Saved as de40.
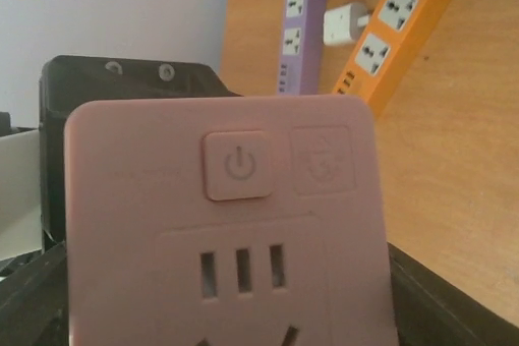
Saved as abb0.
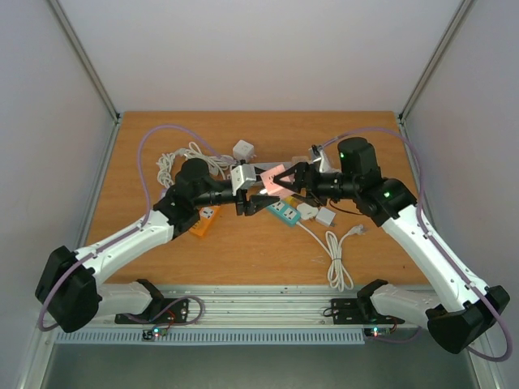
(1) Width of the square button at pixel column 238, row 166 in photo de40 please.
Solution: 12 millimeters
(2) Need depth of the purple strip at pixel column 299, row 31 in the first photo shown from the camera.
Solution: 506 millimeters
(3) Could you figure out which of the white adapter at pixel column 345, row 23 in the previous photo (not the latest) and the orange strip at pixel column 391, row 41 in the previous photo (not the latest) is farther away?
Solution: The white adapter
